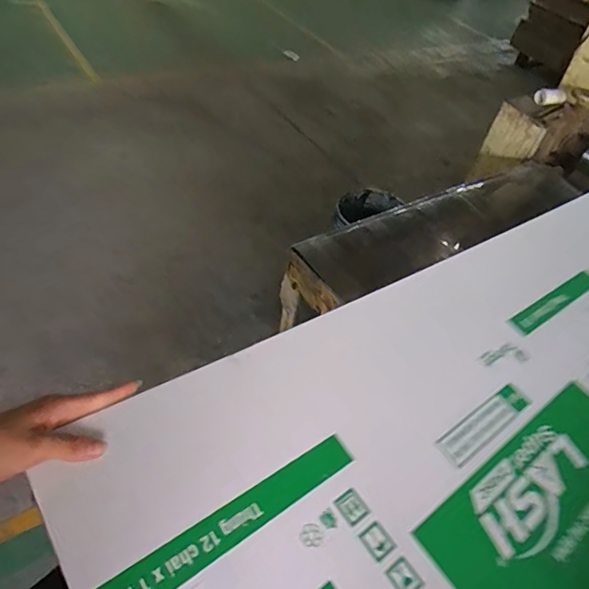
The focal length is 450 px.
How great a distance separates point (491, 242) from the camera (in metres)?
0.882

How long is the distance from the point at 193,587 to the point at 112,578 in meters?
0.070

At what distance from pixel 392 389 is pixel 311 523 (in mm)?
207

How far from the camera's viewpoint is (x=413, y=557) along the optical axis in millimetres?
470

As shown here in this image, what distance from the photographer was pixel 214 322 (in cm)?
189.9

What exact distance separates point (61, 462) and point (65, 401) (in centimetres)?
5.6

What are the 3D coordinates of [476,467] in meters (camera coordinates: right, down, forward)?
(0.226, 0.214, 0.560)

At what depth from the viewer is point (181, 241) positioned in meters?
1.928

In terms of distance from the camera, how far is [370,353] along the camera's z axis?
625 millimetres

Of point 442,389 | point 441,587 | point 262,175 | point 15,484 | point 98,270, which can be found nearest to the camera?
point 441,587

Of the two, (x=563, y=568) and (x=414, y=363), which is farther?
(x=414, y=363)

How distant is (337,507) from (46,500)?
28.3 centimetres

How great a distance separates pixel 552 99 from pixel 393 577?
146.3 centimetres

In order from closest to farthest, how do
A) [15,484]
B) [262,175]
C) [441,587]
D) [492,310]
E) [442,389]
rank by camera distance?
1. [441,587]
2. [442,389]
3. [492,310]
4. [15,484]
5. [262,175]

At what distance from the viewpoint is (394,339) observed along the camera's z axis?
658 mm

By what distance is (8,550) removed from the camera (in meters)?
1.211

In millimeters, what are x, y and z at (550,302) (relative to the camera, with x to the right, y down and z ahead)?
(459, 15, 811)

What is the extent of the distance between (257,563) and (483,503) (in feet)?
0.902

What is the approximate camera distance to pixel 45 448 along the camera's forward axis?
41.5 cm

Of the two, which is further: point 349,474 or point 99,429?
point 349,474

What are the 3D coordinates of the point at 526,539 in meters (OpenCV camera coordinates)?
(0.261, 0.275, 0.509)

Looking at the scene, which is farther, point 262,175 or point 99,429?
point 262,175

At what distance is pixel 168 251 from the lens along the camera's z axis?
6.284ft
